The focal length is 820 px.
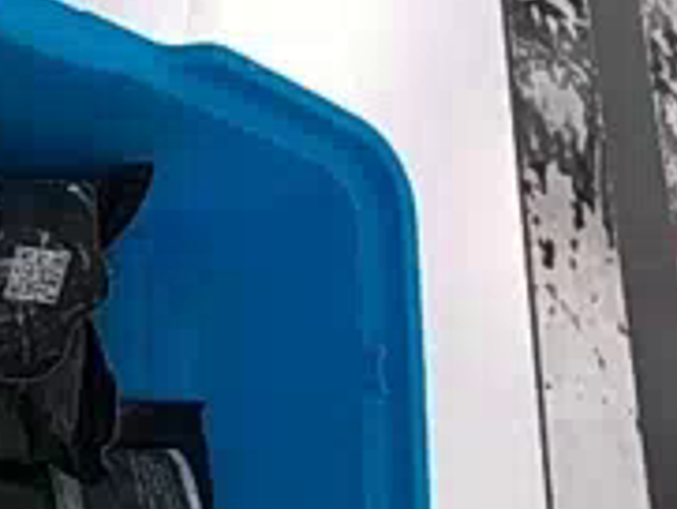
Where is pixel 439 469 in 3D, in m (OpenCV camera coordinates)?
(0.039, 0.088, 0.340)

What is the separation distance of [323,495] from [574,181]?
2.12 meters

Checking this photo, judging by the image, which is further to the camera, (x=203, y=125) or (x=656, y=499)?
(x=656, y=499)

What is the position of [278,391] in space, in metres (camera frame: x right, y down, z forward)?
(-0.018, 0.039, 0.234)

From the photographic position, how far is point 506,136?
0.45 m

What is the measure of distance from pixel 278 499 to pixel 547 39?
2.29 meters

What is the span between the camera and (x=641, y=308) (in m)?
2.32

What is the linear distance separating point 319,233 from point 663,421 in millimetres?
2208

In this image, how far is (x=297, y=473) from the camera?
0.732ft

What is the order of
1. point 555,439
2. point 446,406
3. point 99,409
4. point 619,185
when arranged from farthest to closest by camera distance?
1. point 619,185
2. point 555,439
3. point 446,406
4. point 99,409

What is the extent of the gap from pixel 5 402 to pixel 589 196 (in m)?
2.23

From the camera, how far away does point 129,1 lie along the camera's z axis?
28.9cm

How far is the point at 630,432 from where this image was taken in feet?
6.91

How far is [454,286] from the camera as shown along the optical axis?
0.38m

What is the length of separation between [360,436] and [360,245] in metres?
0.05

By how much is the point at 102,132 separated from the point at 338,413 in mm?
99

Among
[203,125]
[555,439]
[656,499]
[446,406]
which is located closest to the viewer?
[203,125]

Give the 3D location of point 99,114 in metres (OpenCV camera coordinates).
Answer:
(-0.062, -0.037, 0.206)

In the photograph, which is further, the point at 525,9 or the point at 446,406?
the point at 525,9

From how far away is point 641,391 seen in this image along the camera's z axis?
2.20 meters

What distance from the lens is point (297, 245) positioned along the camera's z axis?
244 mm

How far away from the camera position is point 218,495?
0.768 ft

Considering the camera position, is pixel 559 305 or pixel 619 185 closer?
pixel 559 305
